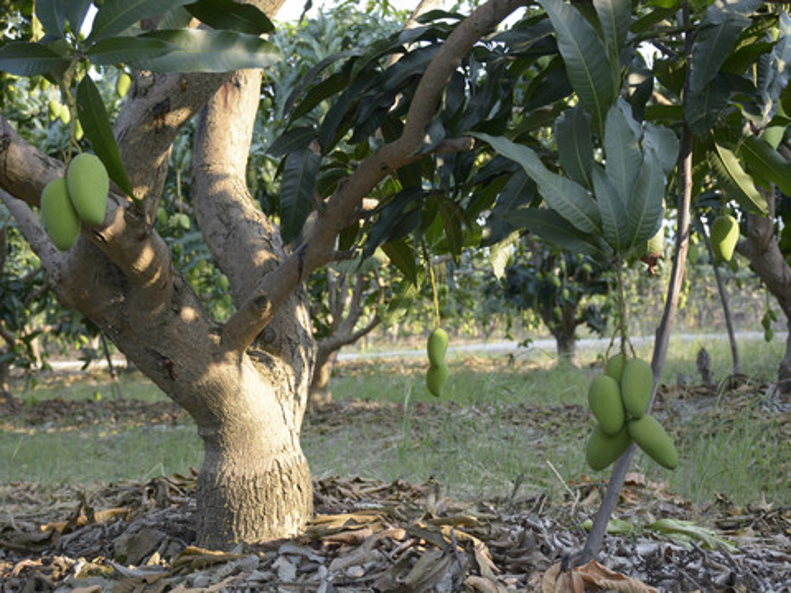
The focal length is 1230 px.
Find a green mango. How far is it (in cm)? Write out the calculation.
Pixel: (60, 214)
Edges: (51, 182), (66, 249)
Size in the image = √((66 - 51)² + (249 - 182)²) = 69 px
Real size ≈ 10.4 cm
Depth = focal length · real size / size in the image = 1230 · 10.4 / 69 = 185.4 cm
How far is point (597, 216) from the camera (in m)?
1.945
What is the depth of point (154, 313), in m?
2.593
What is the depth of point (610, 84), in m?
1.962
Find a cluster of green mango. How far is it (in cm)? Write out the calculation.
Pixel: (625, 415)
Edges: (615, 354), (630, 445)
Size in the image = √((630 - 615)² + (445 - 354)²) = 92 px
Real size ≈ 14.0 cm
Depth = focal length · real size / size in the image = 1230 · 14.0 / 92 = 187.2 cm
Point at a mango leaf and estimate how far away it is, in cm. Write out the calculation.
Pixel: (208, 51)
Edges: (127, 63), (277, 50)
Size in the image = √((277 - 127)² + (63 - 50)²) = 151 px
Real size ≈ 22.8 cm
Depth = focal length · real size / size in the image = 1230 · 22.8 / 151 = 185.7 cm
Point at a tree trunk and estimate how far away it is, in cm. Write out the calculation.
Pixel: (252, 468)
Edges: (248, 541), (261, 373)
Size in the image = √((261 - 248)² + (541 - 373)²) = 169 px
Real size ≈ 38.0 cm
Depth = focal length · real size / size in the image = 1230 · 38.0 / 169 = 276.6 cm
